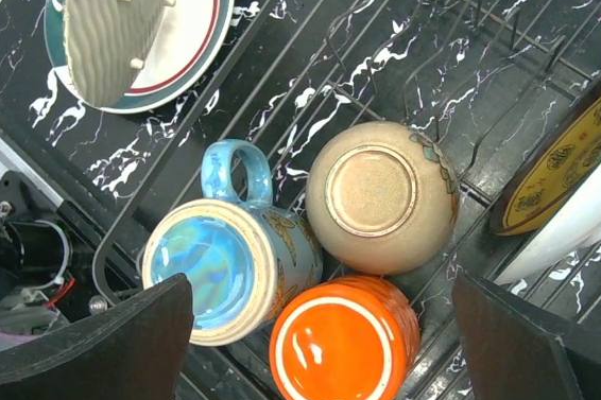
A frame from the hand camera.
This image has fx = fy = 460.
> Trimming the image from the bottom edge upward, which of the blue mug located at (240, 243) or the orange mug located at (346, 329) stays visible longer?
The blue mug
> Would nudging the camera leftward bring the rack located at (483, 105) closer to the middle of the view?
No
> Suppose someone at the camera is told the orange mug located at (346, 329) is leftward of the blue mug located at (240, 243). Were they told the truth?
No
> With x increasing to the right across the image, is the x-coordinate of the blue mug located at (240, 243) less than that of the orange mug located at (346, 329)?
Yes
